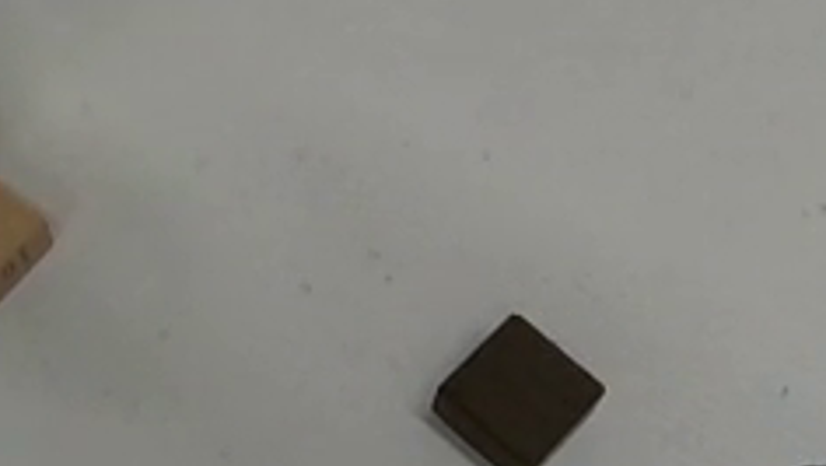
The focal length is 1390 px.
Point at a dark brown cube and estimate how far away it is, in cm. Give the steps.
Location: (516, 397)
Endpoints: (467, 453), (557, 351)
Size in pixels = sqrt((557 - 467)**2 + (453 - 351)**2) = 136 px
Physical size ~ 3.3 cm
Depth = focal length * physical size / size in pixels = 1390 * 3.3 / 136 = 33.7 cm
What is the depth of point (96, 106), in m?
0.36
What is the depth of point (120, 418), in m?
0.33
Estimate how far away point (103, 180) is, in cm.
35.5
